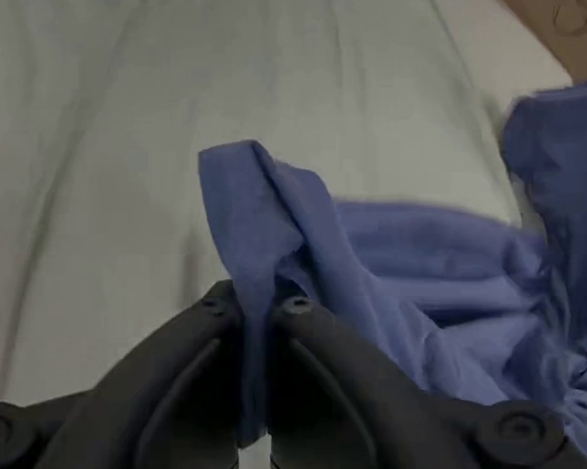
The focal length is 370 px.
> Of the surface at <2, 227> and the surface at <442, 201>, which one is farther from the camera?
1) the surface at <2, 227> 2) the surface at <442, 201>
2) the surface at <442, 201>
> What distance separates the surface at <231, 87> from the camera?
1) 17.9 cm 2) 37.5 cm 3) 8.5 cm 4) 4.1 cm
2) 37.5 cm
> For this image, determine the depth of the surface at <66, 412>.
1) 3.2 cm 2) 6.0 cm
2) 6.0 cm
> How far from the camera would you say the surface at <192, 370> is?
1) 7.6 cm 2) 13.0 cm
1) 7.6 cm
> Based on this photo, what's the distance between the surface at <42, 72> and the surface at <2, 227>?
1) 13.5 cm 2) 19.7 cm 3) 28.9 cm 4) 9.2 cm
2) 19.7 cm
